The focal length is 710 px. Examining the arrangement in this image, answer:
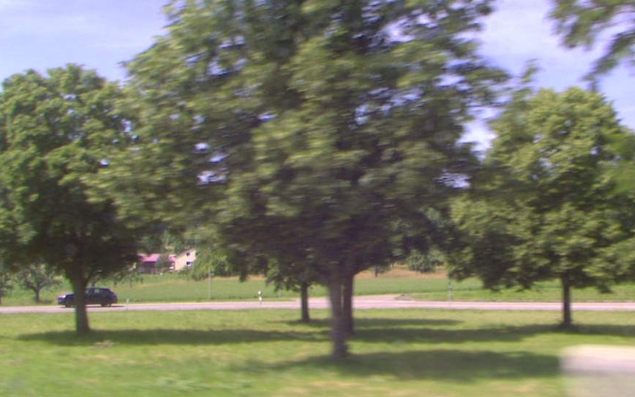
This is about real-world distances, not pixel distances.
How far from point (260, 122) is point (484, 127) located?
4985 mm

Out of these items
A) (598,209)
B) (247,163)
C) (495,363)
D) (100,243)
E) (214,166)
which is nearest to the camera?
(247,163)

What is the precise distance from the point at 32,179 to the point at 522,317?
3367cm

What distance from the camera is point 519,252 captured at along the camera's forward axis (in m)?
31.8

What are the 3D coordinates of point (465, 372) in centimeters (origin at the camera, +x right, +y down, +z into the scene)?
(339, 383, 1588)

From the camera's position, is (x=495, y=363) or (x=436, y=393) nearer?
(x=436, y=393)

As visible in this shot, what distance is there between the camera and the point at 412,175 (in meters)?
14.3

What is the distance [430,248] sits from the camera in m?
29.7

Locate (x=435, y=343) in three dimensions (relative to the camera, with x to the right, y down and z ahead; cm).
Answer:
(451, 531, 2659)

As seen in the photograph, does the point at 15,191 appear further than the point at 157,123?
Yes

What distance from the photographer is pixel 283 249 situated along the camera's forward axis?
679 inches

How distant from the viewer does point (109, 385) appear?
13.1 metres

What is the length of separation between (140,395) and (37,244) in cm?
1956

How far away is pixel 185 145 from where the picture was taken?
1689 cm

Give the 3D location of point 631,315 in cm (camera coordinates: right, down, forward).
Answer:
(2341, 826, 5100)

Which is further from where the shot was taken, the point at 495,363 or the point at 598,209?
the point at 598,209

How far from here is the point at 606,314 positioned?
160 ft

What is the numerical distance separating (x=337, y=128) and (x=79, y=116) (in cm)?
1984

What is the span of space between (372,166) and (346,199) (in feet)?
8.53

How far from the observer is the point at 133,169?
16674mm

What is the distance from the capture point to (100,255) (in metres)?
30.0

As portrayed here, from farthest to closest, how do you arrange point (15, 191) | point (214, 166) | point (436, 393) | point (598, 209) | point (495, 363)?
point (598, 209), point (15, 191), point (495, 363), point (214, 166), point (436, 393)

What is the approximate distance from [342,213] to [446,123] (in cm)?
549
